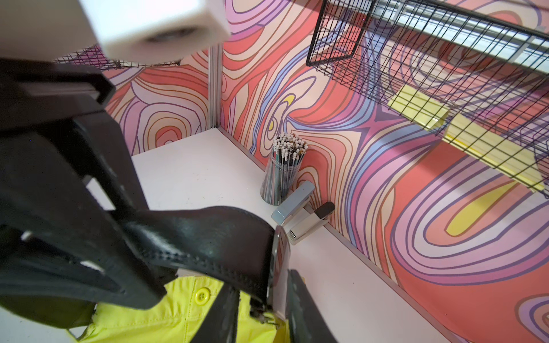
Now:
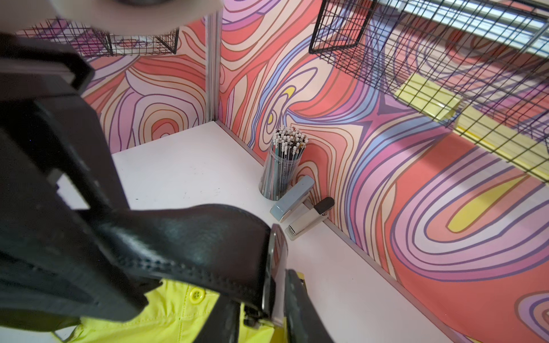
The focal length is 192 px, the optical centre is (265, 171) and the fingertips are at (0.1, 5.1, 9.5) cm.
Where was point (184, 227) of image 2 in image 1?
[197, 225]
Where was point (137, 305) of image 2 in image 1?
[157, 293]
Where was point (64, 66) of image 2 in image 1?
[90, 85]
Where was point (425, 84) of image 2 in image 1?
[415, 95]
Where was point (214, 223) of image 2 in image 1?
[223, 222]
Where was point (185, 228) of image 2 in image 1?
[199, 226]
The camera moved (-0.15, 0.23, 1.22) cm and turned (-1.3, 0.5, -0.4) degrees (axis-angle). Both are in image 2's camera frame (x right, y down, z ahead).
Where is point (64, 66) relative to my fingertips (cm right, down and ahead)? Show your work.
In image 1: (90, 85)
Lens distortion: small
Corrected for the turn = (90, 85) rotated by (1.3, -0.5, 0.4) degrees = (86, 78)
Shift in x = 86 − 64 = 22 px
Pixels from centre = 86 − 265 = -179 px
Depth = (focal length × move right − pixels from centre × move ahead) ÷ shift = (192 × (-0.15) − (-179) × 1.22) ÷ 22 = (-28.8 − (-218.38)) ÷ 22 = 189.58 ÷ 22 = 8.6 cm
Right of the camera ≈ -9.0 cm
Down from the camera ≈ -4.4 cm
Offset = (right, down, depth) − fingertips = (-9.0, -4.4, 8.6) − (0.1, 5.1, 9.5) = (-9.1, -9.5, -0.9) cm
Is that point where the fingertips would close? no
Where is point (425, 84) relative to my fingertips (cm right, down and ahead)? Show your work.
In image 1: (415, 95)
Lens distortion: small
Corrected for the turn = (415, 95) rotated by (1.3, -0.5, 0.4) degrees = (414, 92)
Shift in x = 414 − 425 = -11 px
Pixels from centre = 414 − 265 = 149 px
Depth = (focal length × move right − pixels from centre × move ahead) ÷ shift = (192 × (-0.15) − 149 × 1.22) ÷ (-11) = (-28.8 − 181.78) ÷ (-11) = -210.58 ÷ (-11) = 19.1 cm
Right of the camera ≈ 16.0 cm
Down from the camera ≈ -8.1 cm
Offset = (right, down, depth) − fingertips = (16.0, -8.1, 19.1) − (0.1, 5.1, 9.5) = (15.9, -13.2, 9.6) cm
Is that point where the fingertips would close? no
